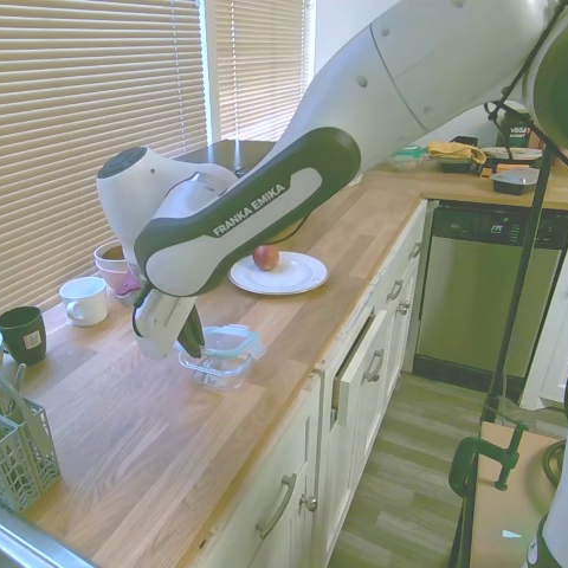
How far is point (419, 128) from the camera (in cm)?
40.4
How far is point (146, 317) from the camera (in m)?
0.607
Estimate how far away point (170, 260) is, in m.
0.472
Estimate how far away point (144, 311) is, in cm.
61.2
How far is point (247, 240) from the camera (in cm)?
45.3
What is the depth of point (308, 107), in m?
0.410
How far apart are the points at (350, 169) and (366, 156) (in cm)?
2.1
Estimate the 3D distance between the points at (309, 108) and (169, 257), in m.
0.192
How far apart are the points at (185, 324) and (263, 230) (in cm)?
30.0
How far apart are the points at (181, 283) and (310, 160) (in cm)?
18.0
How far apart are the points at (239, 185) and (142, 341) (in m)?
0.284
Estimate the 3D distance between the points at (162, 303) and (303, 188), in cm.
28.4
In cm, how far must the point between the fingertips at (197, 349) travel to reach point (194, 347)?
2.6
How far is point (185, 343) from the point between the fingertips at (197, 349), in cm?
3.3
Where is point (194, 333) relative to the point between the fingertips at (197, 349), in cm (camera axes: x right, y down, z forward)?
-0.2, -3.1, -3.6
